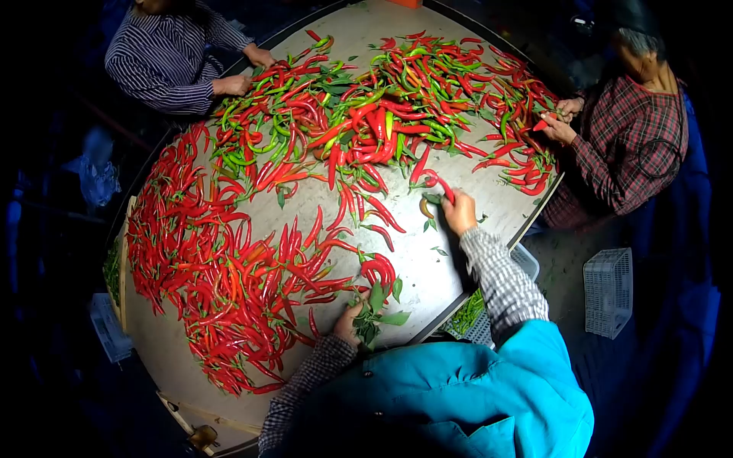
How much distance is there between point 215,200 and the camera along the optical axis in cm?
62.0

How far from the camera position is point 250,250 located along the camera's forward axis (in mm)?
605

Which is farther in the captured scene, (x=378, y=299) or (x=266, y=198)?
(x=266, y=198)

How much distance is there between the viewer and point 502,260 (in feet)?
1.260

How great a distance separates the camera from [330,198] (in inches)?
24.10

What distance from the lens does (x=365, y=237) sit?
0.593 meters

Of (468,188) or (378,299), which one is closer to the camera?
(378,299)

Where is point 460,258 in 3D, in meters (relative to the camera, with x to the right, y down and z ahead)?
(0.232, 0.067, 0.562)

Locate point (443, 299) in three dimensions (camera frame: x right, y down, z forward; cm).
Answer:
(19.0, 17.2, 56.0)

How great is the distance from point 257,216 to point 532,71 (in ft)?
3.774

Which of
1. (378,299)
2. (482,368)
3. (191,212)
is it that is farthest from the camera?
(191,212)

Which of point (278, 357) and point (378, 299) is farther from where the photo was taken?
point (278, 357)

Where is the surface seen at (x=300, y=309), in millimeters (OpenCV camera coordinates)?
(-179, 206, 580)

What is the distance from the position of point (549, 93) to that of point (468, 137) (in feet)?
1.484

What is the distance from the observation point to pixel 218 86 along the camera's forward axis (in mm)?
547

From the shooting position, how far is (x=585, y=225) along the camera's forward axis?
1.822 ft

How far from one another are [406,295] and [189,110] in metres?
0.886

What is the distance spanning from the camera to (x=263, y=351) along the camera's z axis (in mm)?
540

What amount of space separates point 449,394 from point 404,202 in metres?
0.470

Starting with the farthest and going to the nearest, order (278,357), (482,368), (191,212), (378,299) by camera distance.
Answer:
1. (191,212)
2. (278,357)
3. (378,299)
4. (482,368)

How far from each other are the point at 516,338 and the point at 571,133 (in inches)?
22.17

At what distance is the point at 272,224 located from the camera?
2.011 ft

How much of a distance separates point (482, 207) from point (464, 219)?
0.526 feet
